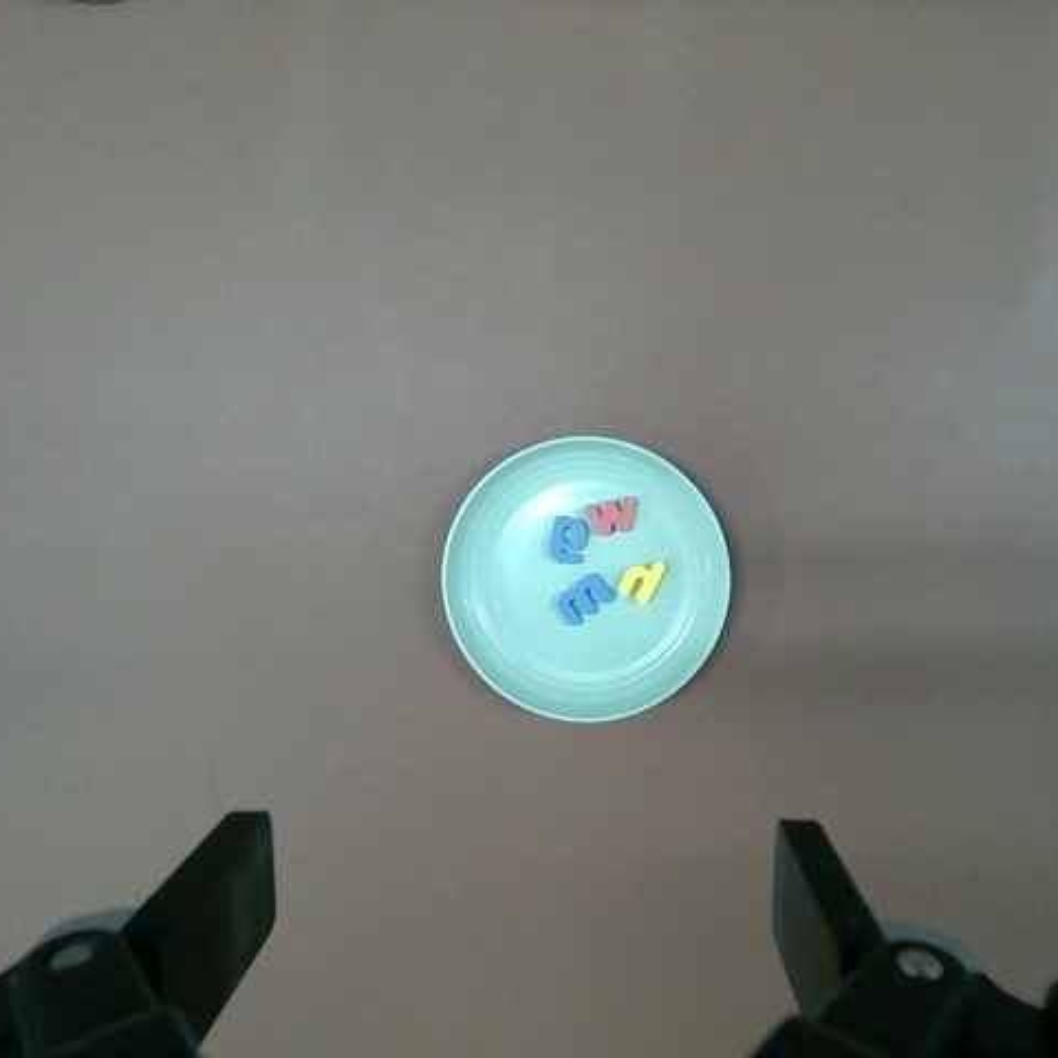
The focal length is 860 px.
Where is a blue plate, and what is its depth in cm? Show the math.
Location: (585, 567)
Edges: (485, 477), (688, 680)
Size in the image = √((688 − 485)² + (680 − 477)²) = 287 px
Actual size ≈ 20.0 cm
Distance from the camera = focal length × actual size ÷ size in the image = 860 × 20.0 ÷ 287 = 59.9 cm
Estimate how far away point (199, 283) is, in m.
0.61
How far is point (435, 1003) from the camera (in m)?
0.65
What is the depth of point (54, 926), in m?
0.65
